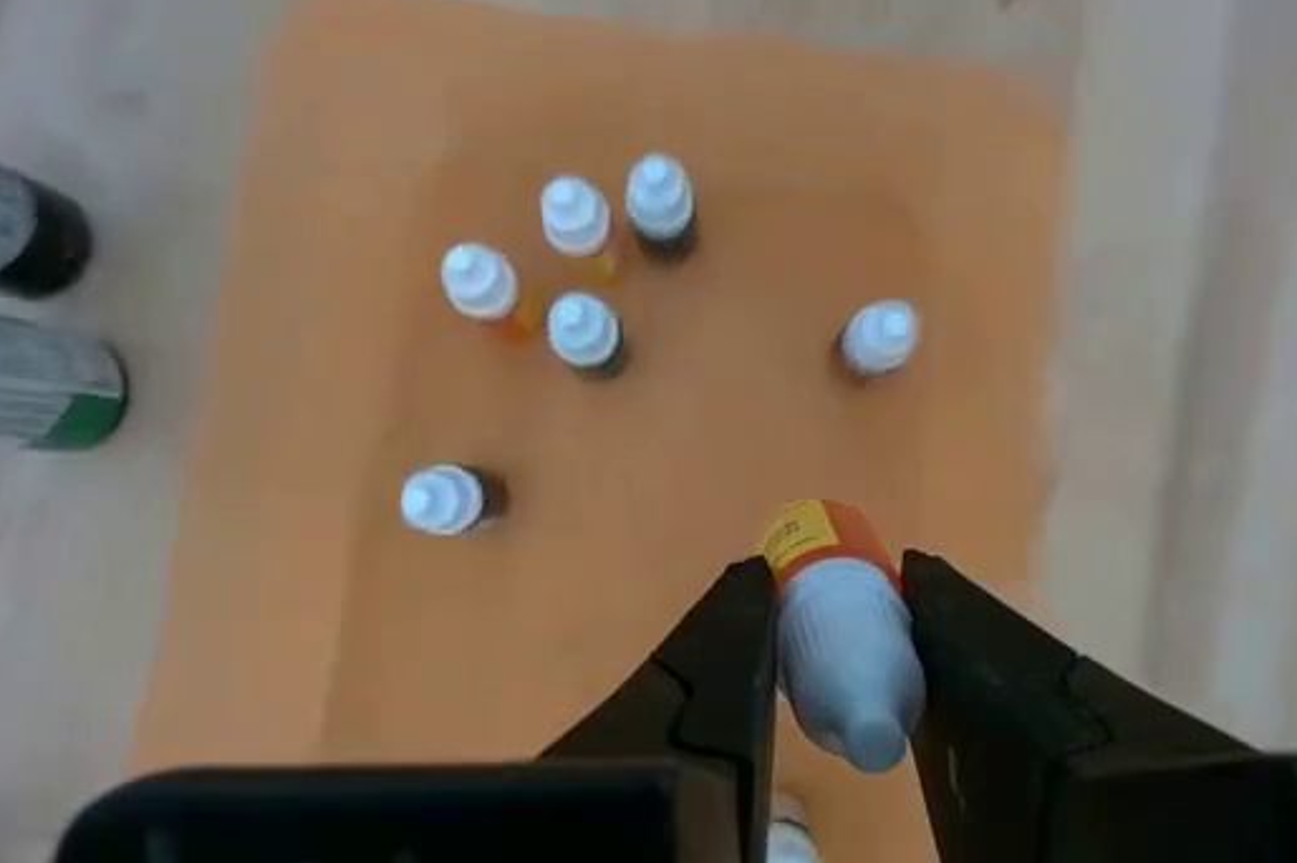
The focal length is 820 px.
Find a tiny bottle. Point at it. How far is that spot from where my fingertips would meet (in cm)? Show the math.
Where the fingertips would meet: pixel (826, 580), depth: about 11.0 cm
Tiny bottle: pixel (657, 180), depth: about 20.8 cm
Forward = object depth - fingertip depth = 20.8 - 11.0 = 9.8 cm
Right of the fingertips: about -3.4 cm
Down from the fingertips: about -8.5 cm
Distance = sqrt(forward^2 + right^2 + down^2) = sqrt(9.8^2 + (-3.4)^2 + (-8.5)^2) = 13.4 cm
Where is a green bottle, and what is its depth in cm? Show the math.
Location: (29, 379)
Opposite edges: (20, 443), (36, 326)
Size in the image = sqrt((36 - 20)^2 + (443 - 326)^2) = 118 px
Real size: about 3.1 cm
Distance from the camera = focal length * real size / size in the image = 820 * 3.1 / 118 = 21.5 cm
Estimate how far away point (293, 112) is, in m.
0.251
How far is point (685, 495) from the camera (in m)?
0.244
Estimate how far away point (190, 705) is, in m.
0.234
